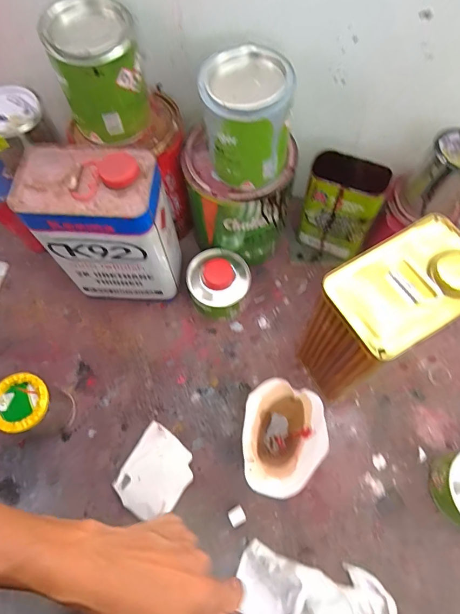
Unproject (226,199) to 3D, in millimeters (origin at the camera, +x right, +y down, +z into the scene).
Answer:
(-5, -146, 538)

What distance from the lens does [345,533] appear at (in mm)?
538

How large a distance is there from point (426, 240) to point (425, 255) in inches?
0.73

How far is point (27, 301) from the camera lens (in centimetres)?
70.3

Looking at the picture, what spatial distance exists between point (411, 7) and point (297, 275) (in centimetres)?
39.2

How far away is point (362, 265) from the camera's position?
426 millimetres

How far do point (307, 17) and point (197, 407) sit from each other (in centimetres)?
54.3

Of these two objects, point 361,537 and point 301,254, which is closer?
point 361,537

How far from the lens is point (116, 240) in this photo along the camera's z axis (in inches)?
19.66

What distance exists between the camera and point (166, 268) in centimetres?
61.0

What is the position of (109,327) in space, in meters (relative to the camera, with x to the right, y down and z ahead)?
(-0.204, 0.035, 0.670)

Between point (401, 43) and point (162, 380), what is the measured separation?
1.843ft

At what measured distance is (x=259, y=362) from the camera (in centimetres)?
64.2

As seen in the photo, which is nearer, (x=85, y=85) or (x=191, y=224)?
(x=85, y=85)

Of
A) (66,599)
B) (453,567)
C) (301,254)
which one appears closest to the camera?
(66,599)

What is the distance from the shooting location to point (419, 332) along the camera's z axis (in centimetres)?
39.5

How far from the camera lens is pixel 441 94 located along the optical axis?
533 mm

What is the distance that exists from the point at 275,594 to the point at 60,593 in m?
0.334

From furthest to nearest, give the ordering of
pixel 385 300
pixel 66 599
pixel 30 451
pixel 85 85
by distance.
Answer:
pixel 30 451 > pixel 85 85 > pixel 385 300 > pixel 66 599

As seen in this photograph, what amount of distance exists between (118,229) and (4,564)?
0.340 meters

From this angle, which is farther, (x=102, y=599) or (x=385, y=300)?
(x=385, y=300)

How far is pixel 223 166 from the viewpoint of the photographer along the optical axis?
1.700 feet

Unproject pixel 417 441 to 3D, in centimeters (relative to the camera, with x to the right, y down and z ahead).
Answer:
(28.0, 20.0, 59.1)
